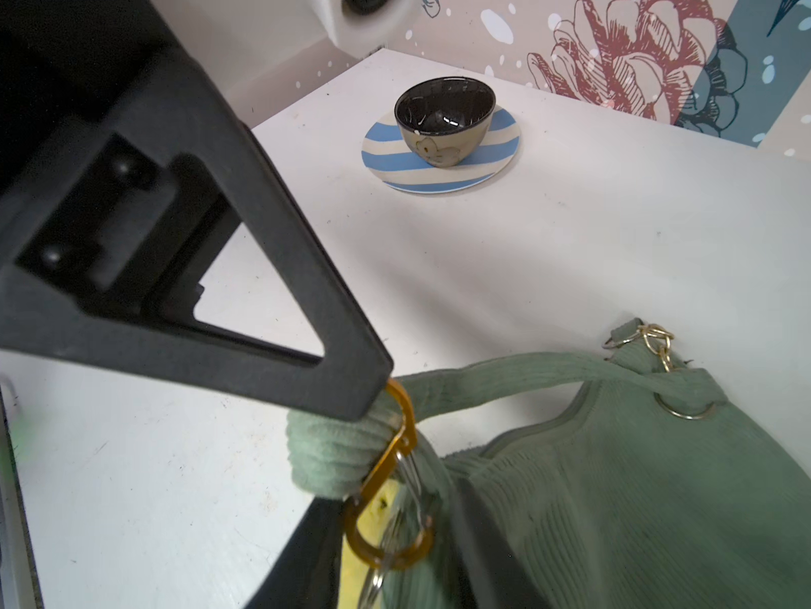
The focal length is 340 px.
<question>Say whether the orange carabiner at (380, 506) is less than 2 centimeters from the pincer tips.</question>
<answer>yes</answer>
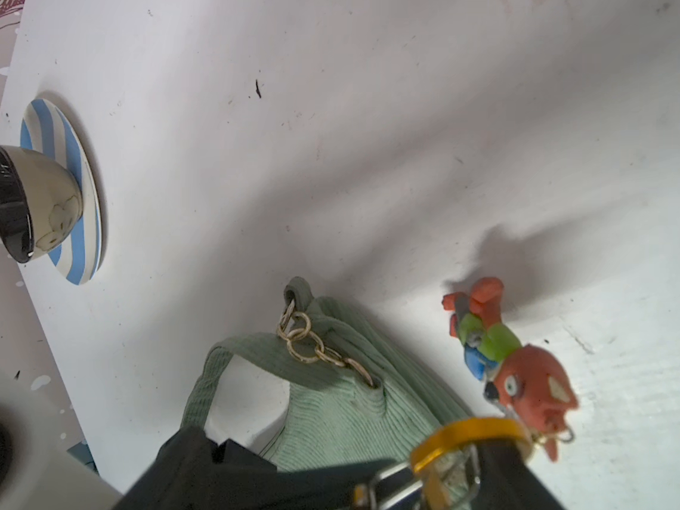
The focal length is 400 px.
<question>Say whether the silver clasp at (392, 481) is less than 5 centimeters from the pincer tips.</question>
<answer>yes</answer>
